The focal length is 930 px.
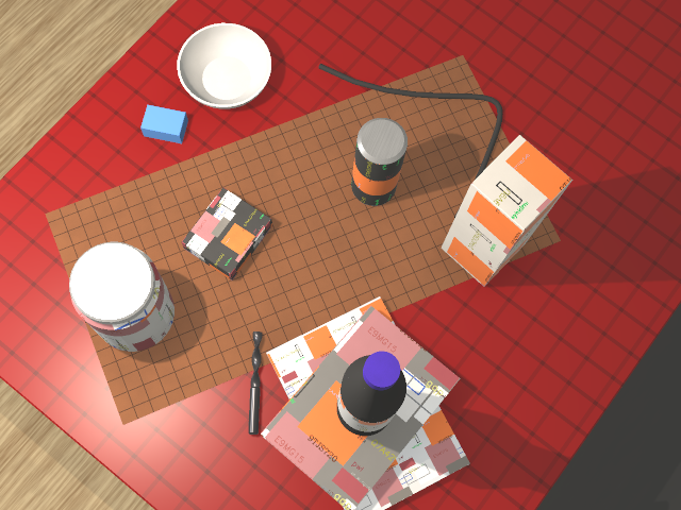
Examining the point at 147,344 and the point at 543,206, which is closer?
the point at 543,206

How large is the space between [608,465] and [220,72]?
2.919 feet

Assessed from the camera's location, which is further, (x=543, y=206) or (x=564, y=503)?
(x=564, y=503)

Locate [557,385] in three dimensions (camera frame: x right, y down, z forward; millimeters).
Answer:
(241, 145, 1036)

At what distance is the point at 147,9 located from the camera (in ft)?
7.159

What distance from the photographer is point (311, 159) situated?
3.621ft

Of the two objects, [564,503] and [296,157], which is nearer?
[296,157]

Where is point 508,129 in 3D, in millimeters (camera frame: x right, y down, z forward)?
(202, -152, 1126)

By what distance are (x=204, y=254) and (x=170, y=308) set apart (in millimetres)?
73

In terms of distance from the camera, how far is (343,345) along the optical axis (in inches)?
39.61

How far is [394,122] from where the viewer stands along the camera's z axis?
3.200ft

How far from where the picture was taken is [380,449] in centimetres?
97.5

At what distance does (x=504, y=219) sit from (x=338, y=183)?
0.269 m

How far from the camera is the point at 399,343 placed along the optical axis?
100.9cm

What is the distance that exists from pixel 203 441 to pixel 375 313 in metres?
0.230

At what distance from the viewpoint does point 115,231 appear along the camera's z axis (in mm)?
1069

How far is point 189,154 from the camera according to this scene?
1.101 meters
